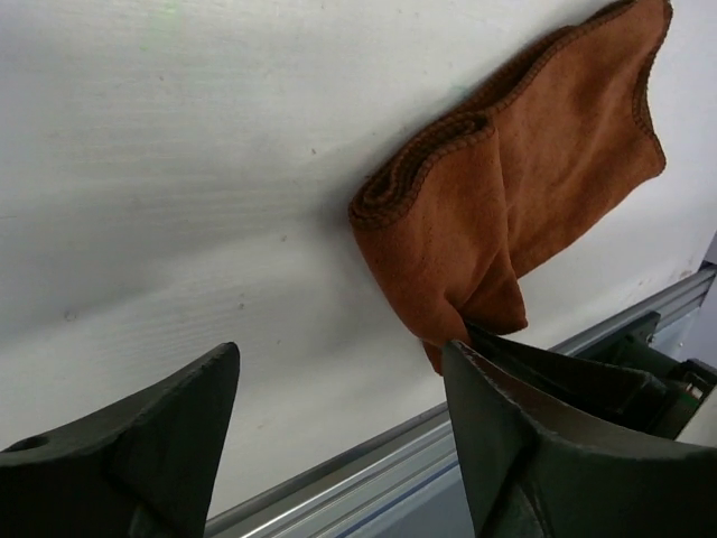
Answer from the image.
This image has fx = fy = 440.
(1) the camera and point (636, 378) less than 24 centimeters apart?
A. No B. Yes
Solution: B
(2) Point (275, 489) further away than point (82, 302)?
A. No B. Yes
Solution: B
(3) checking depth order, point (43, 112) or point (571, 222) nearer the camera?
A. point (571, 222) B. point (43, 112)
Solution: B
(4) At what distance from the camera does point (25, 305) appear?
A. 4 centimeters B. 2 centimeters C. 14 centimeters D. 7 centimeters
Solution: C
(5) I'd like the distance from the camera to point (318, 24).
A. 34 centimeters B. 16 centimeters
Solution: B
